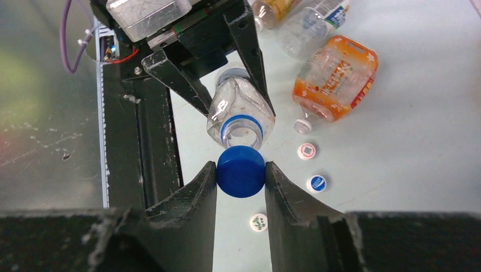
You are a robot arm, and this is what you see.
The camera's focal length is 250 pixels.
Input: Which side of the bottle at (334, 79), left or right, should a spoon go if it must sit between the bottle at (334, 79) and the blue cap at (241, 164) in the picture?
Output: left
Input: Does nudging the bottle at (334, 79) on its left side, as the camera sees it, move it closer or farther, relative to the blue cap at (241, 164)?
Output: farther
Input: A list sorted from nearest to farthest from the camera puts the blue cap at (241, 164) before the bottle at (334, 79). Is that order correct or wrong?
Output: correct
